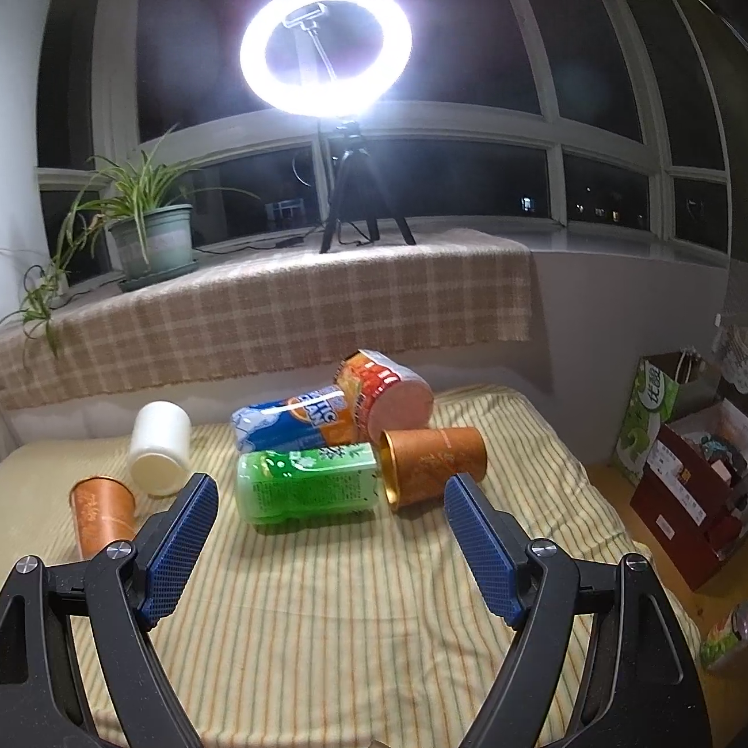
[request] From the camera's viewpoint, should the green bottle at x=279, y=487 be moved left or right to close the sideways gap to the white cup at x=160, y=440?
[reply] left
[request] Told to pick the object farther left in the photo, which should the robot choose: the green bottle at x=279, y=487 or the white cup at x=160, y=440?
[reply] the white cup
